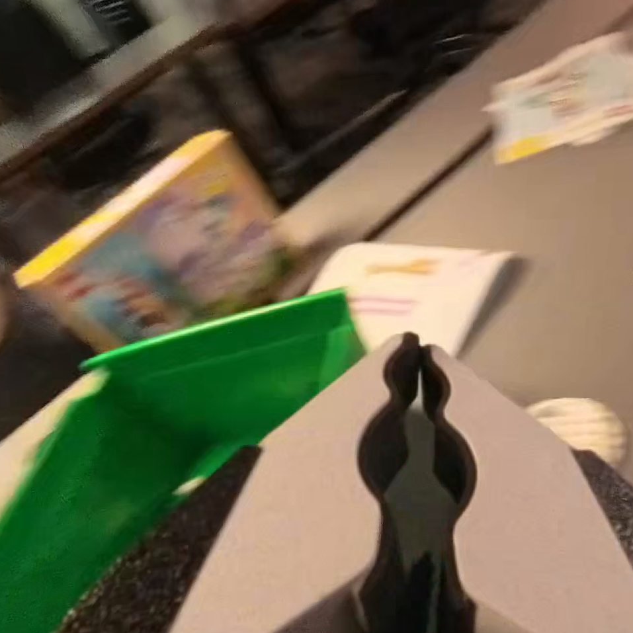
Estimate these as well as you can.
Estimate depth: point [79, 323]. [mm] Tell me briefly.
The distance between the lens and point [79, 323] is 488 millimetres.
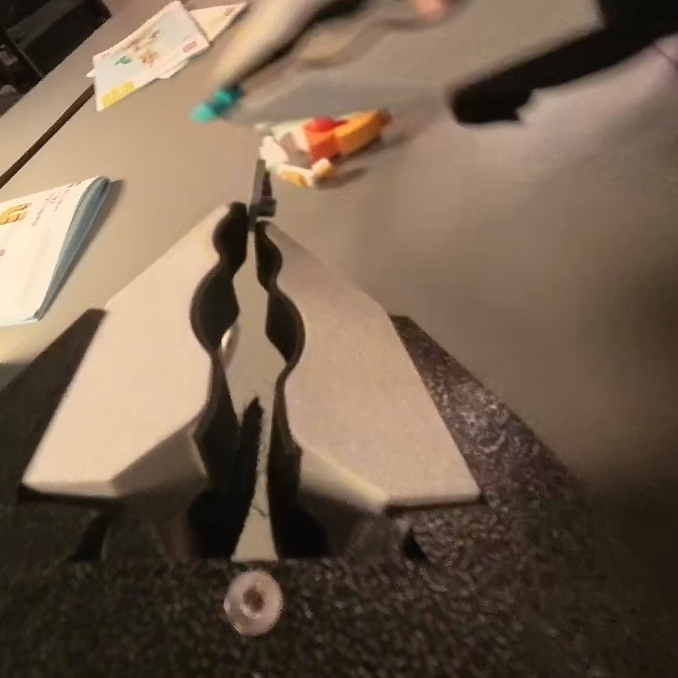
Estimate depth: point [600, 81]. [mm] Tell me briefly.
The distance between the lens and point [600, 81] is 239 millimetres.
